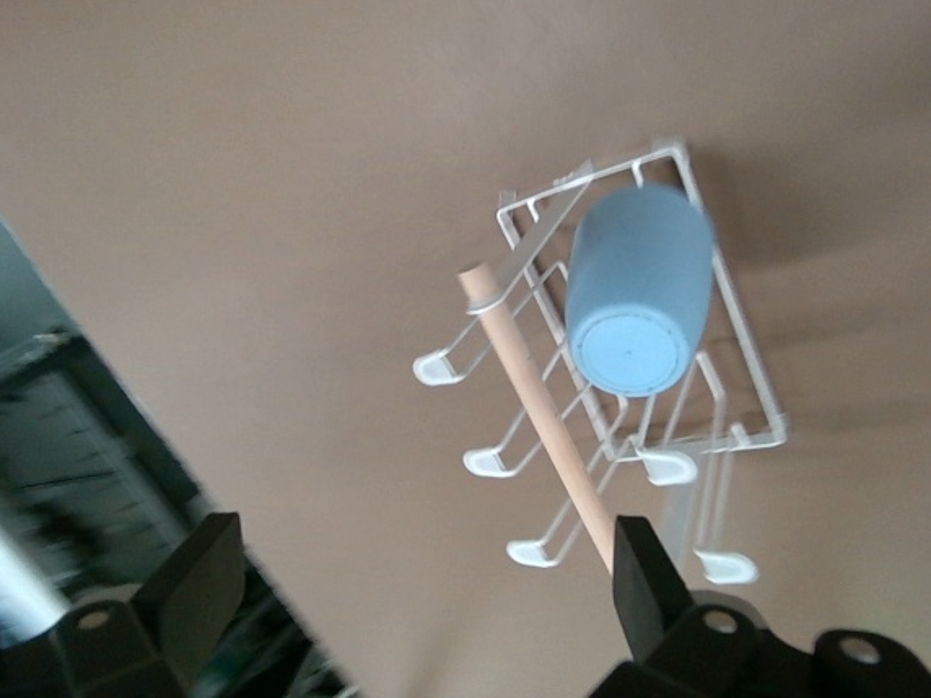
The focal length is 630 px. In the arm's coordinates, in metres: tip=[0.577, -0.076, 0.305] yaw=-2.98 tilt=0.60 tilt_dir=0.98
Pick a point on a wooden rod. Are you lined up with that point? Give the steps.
Wooden rod: pixel (479, 282)
Spot straight below the gripper: (583, 303)
Error right in the picture ≈ -0.043 m
Error up in the picture ≈ 0.010 m
Picture right, in the arm's axes = (cos(yaw), sin(yaw)) = (cos(-2.98), sin(-2.98)) = (-0.987, -0.161)
Picture up, in the arm's axes = (-sin(yaw), cos(yaw)) = (0.161, -0.987)
Move = error right · picture right + error up · picture up = -0.043 · (-0.987, -0.161) + 0.010 · (0.161, -0.987) = (0.044, -0.003) m
Target = tip + move = (0.577, -0.076) + (0.044, -0.003) = (0.621, -0.079) m
Length of the move = √(0.044² + (-0.003)²) = 0.044 m
Lined up (within 0.02 m)? 0.044 ≥ 0.02, so no
